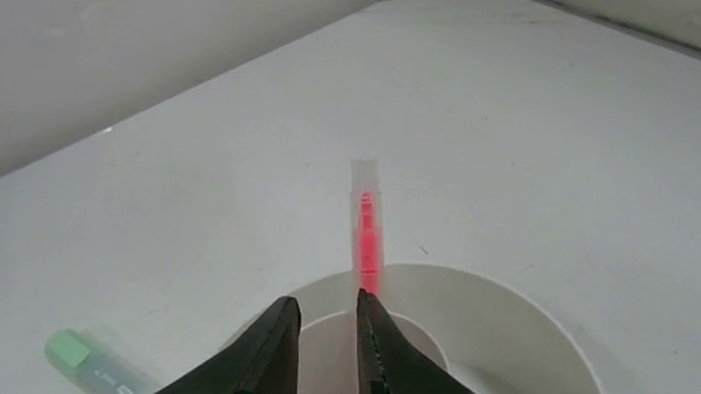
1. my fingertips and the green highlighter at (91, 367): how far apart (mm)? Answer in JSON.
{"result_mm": 256}
